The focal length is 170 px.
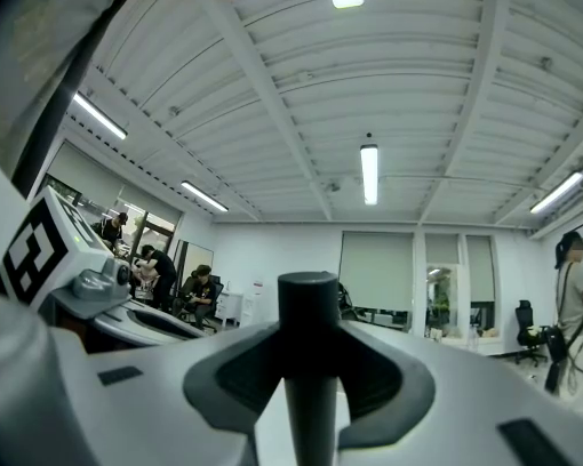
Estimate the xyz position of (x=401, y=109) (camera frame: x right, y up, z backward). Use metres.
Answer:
(1.038, 1.233, -1.265)

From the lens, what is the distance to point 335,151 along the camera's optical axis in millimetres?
2048

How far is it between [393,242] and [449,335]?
2.15m

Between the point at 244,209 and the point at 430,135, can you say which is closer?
the point at 430,135

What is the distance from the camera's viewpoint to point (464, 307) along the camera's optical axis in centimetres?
208.4

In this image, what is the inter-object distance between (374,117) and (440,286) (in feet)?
10.33

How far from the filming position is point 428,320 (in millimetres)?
2371

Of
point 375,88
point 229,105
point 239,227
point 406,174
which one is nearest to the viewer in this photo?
point 375,88

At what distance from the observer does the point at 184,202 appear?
4340 mm

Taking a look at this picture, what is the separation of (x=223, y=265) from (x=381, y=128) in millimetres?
4513

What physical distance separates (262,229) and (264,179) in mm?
1680

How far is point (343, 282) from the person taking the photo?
328.4 centimetres

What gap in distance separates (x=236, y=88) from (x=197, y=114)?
2.303 ft

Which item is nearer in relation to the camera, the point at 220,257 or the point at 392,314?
the point at 392,314

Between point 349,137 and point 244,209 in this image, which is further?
point 244,209

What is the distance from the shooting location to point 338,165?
89.51 inches

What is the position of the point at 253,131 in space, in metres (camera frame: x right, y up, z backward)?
(-0.503, 1.264, -1.996)

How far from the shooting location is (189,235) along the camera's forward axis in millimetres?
4369

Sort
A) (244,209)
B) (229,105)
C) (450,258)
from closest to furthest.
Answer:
1. (229,105)
2. (450,258)
3. (244,209)

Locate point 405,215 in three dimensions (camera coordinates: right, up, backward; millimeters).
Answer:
(2222, 361, -2940)

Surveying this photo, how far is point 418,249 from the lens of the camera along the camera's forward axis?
2.80 m

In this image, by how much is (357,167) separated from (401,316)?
279.8 centimetres

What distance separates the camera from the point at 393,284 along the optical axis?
288.8 centimetres
